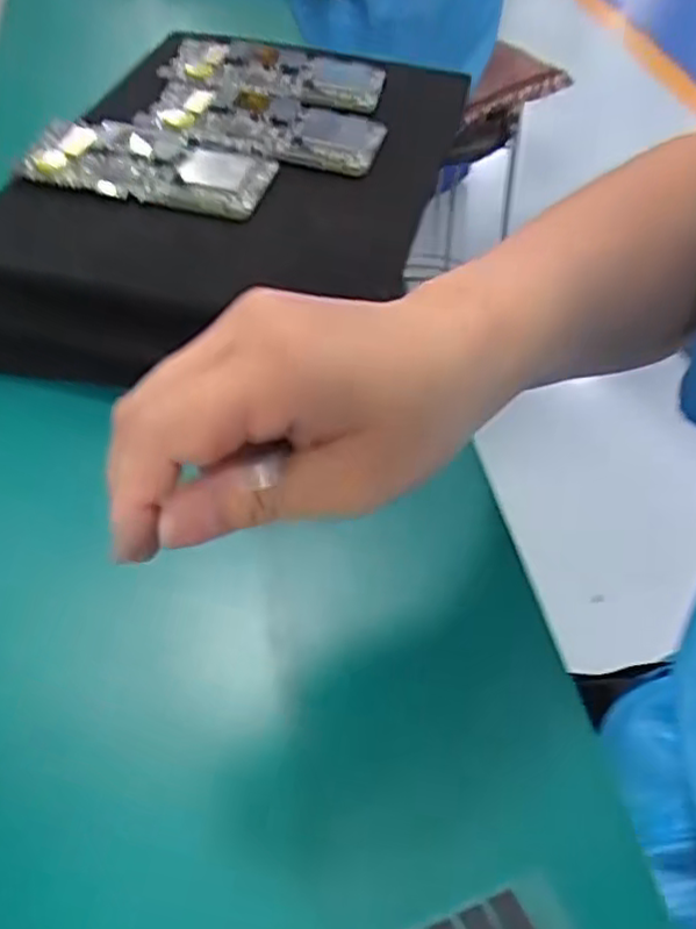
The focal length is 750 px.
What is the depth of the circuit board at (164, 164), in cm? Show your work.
Edges: (32, 146), (268, 187)
True size ≈ 14.8 cm
Size in pixels = √((268 − 32)² + (187 − 146)²) = 240 px
Distance from the camera = focal length × true size ÷ size in pixels = 750 × 14.8 ÷ 240 = 46.2 cm
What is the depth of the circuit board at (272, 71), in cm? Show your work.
Edges: (172, 57), (382, 91)
True size ≈ 15.6 cm
Size in pixels = √((382 − 172)² + (91 − 57)²) = 213 px
Distance from the camera = focal length × true size ÷ size in pixels = 750 × 15.6 ÷ 213 = 54.9 cm
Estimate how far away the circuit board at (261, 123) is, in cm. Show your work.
Edges: (154, 103), (377, 155)
True size ≈ 15.4 cm
Size in pixels = √((377 − 154)² + (155 − 103)²) = 229 px
Distance from the camera = focal length × true size ÷ size in pixels = 750 × 15.4 ÷ 229 = 50.4 cm
